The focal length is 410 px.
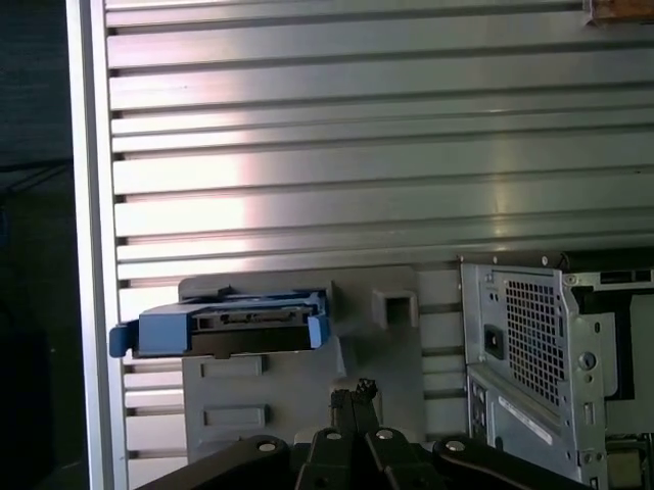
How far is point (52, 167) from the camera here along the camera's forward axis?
3.549 feet

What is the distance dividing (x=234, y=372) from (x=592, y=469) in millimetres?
266

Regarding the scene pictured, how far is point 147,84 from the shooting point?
1.235 ft

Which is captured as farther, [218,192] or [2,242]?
[2,242]

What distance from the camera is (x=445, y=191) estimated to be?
1.232 feet

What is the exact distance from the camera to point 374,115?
1.233ft

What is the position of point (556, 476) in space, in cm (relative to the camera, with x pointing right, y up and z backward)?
(5.3, -5.3, -9.3)

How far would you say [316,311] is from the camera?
0.761ft

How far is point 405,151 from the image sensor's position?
0.376 metres

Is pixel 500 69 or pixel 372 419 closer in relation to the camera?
pixel 372 419

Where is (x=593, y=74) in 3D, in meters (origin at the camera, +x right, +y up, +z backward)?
(0.251, 0.166, -0.377)

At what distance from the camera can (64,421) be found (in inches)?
46.78

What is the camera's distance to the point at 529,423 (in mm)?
249

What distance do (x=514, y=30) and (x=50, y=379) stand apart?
1.425 m

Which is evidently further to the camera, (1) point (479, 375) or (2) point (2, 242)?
(2) point (2, 242)

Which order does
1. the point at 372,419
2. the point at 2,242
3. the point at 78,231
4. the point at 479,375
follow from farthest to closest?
the point at 2,242 > the point at 78,231 > the point at 479,375 > the point at 372,419

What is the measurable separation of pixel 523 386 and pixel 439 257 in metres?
0.132

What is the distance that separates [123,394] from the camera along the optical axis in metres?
0.374

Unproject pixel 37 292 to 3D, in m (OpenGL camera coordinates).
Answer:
(-0.875, -0.130, -1.206)

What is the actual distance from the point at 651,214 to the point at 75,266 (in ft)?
4.445

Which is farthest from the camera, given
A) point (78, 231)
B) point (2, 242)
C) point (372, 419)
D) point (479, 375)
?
point (2, 242)

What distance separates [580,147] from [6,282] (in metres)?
1.479

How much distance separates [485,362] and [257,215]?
0.242 m
